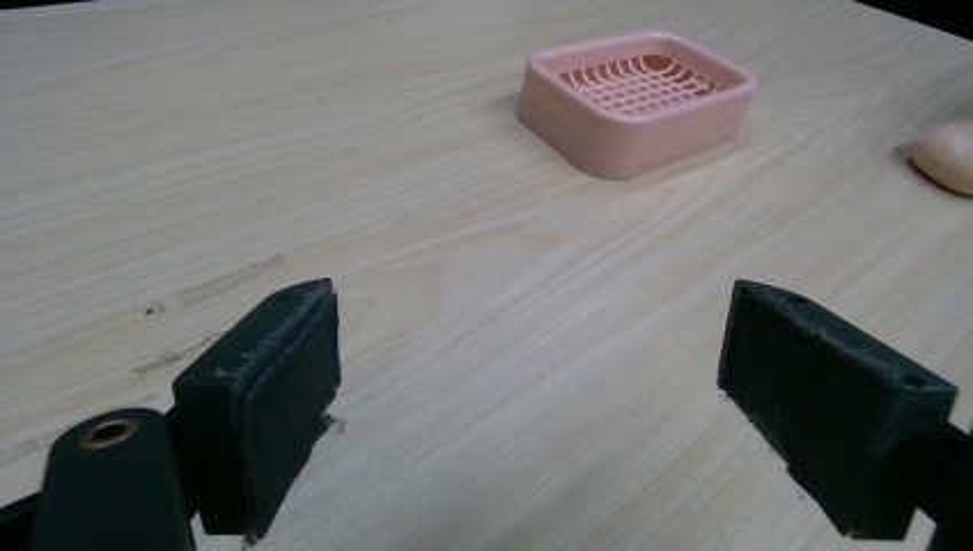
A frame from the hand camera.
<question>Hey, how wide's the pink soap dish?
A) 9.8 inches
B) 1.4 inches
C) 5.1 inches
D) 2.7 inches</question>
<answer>C</answer>
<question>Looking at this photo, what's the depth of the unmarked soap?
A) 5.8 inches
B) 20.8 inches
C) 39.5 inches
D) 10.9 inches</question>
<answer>D</answer>
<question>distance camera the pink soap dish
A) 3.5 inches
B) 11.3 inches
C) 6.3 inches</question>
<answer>B</answer>
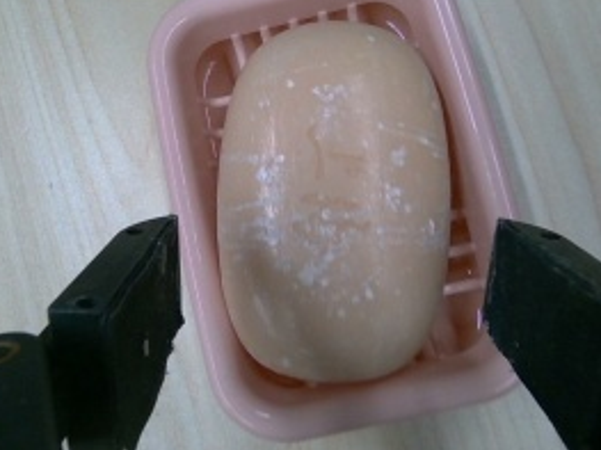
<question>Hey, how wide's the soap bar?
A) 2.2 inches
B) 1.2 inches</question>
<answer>A</answer>
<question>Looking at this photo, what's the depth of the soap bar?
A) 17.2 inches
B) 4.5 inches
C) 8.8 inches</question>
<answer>B</answer>
